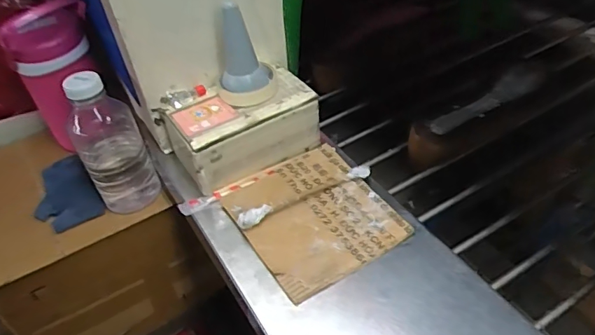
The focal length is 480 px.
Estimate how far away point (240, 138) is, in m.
0.650
